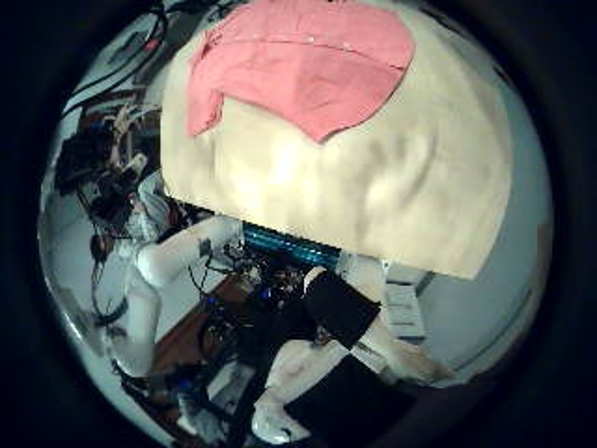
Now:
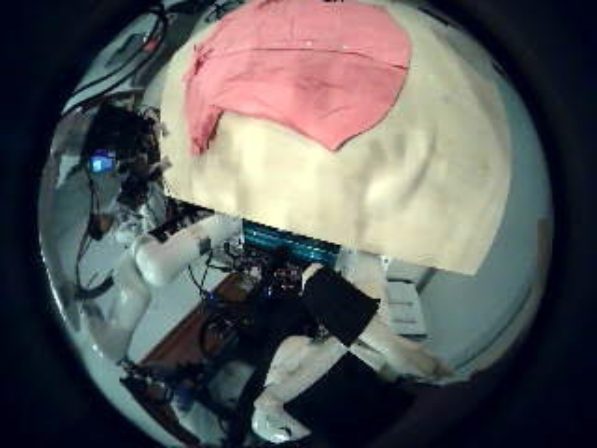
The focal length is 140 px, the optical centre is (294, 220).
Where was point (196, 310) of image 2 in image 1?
[195, 311]
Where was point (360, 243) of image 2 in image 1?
[360, 246]
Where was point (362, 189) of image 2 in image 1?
[362, 191]
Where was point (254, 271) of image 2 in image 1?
[254, 273]
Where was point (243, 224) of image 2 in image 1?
[243, 226]
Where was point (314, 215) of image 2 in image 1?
[314, 217]
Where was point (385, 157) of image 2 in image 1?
[385, 159]
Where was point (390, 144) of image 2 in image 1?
[391, 146]
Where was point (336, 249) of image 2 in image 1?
[337, 252]
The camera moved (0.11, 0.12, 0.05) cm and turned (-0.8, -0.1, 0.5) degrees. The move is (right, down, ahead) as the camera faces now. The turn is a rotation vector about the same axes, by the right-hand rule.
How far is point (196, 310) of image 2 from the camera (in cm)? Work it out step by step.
Same point in image 1: (195, 311)
Lens distortion: too large to triangulate
Depth ≈ 110.8 cm
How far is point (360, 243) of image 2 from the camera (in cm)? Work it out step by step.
Same point in image 1: (360, 246)
Lens distortion: small
Without the rotation = (360, 246) rotated by (0.8, 0.1, -0.5) degrees = (360, 243)
Disparity in x = 360 − 360 = 0 px, too small to triangulate
Depth ≈ 28.5 cm
